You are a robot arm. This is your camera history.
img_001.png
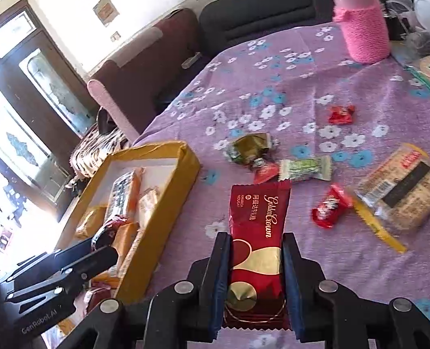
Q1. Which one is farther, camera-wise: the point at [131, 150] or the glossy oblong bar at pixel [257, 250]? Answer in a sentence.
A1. From the camera's viewpoint, the farther of the point at [131, 150] and the glossy oblong bar at pixel [257, 250] is the point at [131, 150].

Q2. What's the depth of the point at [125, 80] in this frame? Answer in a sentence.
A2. The camera is separated from the point at [125, 80] by 134.6 centimeters.

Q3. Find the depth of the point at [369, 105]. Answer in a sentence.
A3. Measured from the camera, the point at [369, 105] is 26.8 centimeters away.

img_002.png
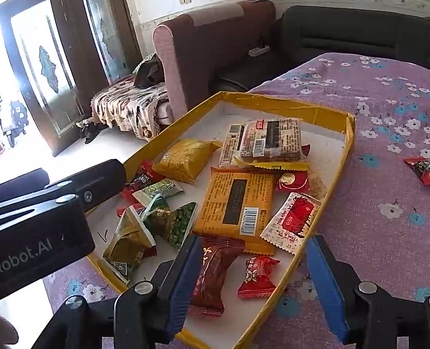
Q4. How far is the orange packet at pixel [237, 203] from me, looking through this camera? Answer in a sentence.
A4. From the viewpoint of this photo, the orange packet at pixel [237, 203] is 24.5 centimeters away.

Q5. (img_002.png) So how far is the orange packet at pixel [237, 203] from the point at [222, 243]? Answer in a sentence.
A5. From the orange packet at pixel [237, 203] to the point at [222, 243] it is 4.8 centimeters.

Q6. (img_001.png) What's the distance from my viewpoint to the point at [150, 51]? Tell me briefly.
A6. The camera depth at the point at [150, 51] is 143.9 centimeters.

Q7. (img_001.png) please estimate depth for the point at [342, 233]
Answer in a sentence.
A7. The image puts the point at [342, 233] at a depth of 19.7 centimeters.

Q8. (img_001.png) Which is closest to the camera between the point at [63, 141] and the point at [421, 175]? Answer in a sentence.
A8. Looking at the point at [63, 141] and the point at [421, 175], the camera sits closer to the point at [421, 175].

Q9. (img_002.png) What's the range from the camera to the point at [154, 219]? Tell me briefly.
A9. The camera depth at the point at [154, 219] is 23.4 centimeters.

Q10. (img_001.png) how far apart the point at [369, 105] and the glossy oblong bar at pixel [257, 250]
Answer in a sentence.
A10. The point at [369, 105] and the glossy oblong bar at pixel [257, 250] sit about 27.0 centimeters from each other.

